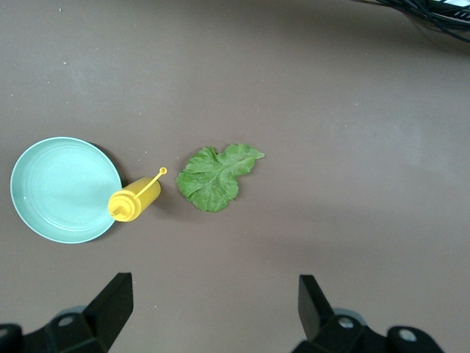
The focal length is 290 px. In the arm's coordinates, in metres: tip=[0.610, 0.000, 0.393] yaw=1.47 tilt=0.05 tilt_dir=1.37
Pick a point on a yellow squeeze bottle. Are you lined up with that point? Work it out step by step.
Yellow squeeze bottle: pixel (128, 202)
Where the gripper would land: (219, 185)
Offset right in the image ≈ -0.126 m
Offset up in the image ≈ -0.002 m
Image right, in the arm's axes = (cos(yaw), sin(yaw)) = (cos(1.47), sin(1.47)) = (0.101, 0.995)
Image up, in the arm's axes = (-sin(yaw), cos(yaw)) = (-0.995, 0.101)
Move = offset right × image right + offset up × image up = -0.126 × (0.101, 0.995) + (-0.002) × (-0.995, 0.101) = (-0.011, -0.126) m
Target = tip + move = (0.610, 0.000) + (-0.011, -0.126) = (0.599, -0.126) m
Distance to move = √((-0.011)² + (-0.126)²) = 0.126 m
Lined up (within 0.02 m)? 0.126 ≥ 0.02, so no
